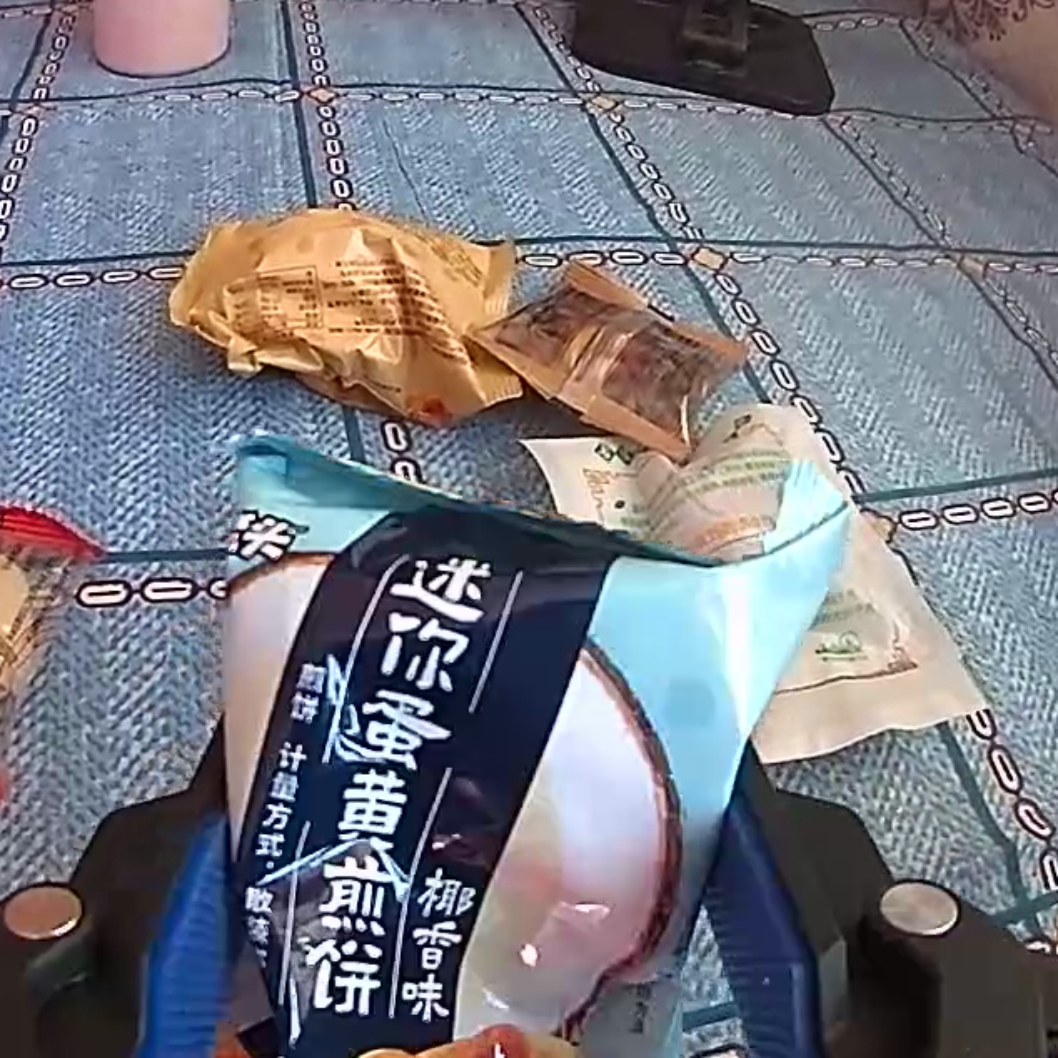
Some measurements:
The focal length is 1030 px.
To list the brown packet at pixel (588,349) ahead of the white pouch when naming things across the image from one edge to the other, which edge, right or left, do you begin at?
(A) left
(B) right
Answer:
A
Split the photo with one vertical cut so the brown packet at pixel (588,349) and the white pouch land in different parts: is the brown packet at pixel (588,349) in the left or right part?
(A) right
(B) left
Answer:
B
